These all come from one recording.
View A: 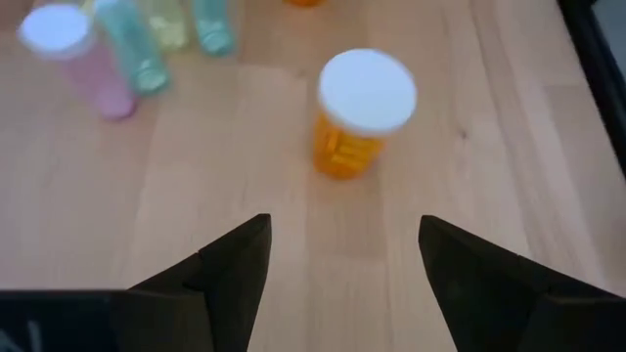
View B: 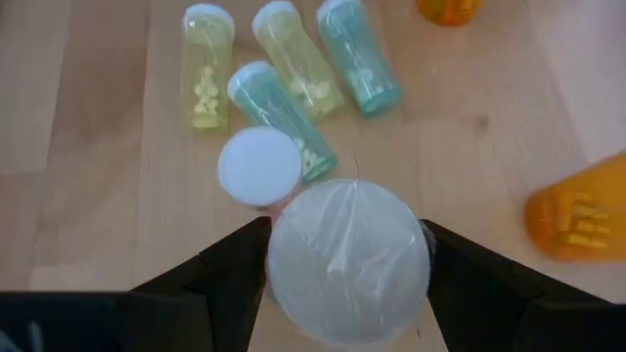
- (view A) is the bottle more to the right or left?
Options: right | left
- left
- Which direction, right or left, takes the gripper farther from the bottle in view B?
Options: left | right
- right
